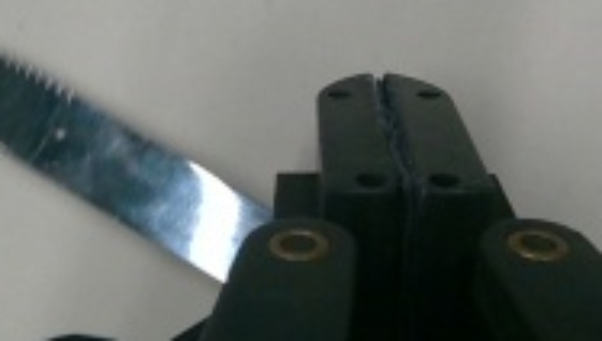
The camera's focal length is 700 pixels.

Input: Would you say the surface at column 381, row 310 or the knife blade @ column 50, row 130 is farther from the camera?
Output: The knife blade @ column 50, row 130.
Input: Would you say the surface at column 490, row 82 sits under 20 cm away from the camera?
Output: Yep.
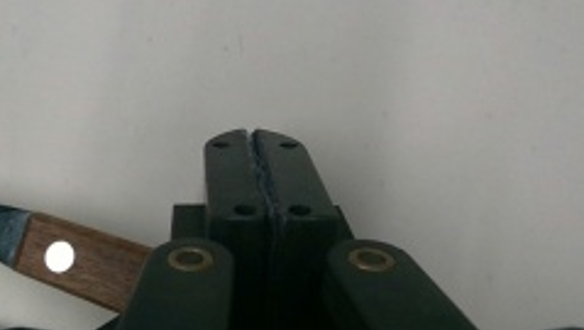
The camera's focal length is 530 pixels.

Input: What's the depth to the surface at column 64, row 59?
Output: 12.6 cm.
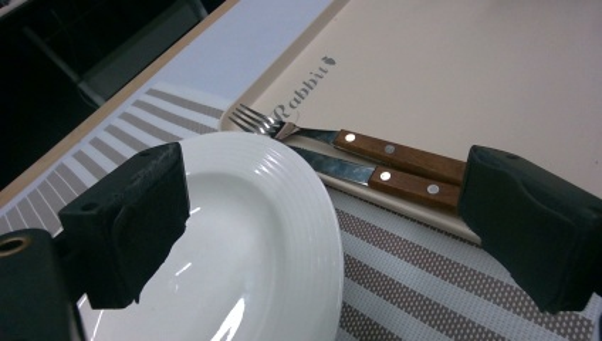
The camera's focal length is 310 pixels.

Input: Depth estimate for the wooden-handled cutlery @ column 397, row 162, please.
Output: 18.0 cm.
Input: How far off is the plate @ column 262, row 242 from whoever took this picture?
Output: 18.5 cm.
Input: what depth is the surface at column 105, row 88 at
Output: 153.1 cm.
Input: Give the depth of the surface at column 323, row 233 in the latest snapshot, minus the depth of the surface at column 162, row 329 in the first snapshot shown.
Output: 3.2 cm.
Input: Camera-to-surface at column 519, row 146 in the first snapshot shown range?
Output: 10.6 cm.
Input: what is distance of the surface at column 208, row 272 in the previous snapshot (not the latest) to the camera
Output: 7.0 cm.
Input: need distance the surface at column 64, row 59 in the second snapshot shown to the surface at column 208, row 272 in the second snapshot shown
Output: 8.2 cm.
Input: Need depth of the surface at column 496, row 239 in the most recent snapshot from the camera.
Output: 8.2 cm.
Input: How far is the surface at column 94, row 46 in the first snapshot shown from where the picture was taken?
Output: 13.0 cm.
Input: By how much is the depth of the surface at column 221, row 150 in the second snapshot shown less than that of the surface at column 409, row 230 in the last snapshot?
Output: 7.1 cm.
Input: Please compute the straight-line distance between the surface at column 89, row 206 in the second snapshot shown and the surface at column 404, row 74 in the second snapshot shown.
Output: 7.4 cm.
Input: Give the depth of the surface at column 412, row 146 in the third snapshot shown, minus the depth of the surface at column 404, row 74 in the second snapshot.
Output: 8.5 cm.
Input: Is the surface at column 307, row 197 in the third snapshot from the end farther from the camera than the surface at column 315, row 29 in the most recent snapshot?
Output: Nope.
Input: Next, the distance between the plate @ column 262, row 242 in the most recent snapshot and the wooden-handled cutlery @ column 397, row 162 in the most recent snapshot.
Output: 9.3 cm.
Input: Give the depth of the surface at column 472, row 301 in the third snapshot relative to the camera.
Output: 13.8 cm.
